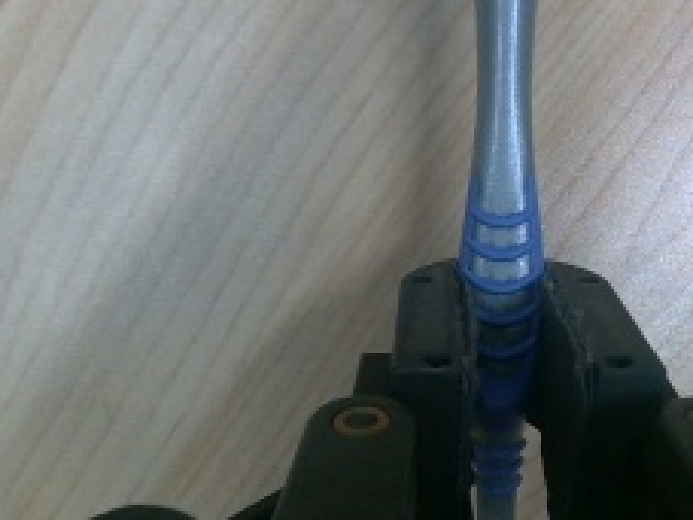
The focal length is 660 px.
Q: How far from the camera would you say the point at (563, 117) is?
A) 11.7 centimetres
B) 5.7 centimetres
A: A)
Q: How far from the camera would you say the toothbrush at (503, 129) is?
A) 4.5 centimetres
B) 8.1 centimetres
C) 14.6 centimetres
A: B)
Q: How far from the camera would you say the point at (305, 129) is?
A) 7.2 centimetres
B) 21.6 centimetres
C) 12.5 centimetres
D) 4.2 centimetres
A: C)
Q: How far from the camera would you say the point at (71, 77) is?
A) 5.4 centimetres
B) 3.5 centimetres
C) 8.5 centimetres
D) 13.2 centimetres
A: D)
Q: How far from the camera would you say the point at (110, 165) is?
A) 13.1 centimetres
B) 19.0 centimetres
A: A)
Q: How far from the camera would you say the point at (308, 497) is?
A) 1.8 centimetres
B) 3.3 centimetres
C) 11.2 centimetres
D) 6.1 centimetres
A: D)
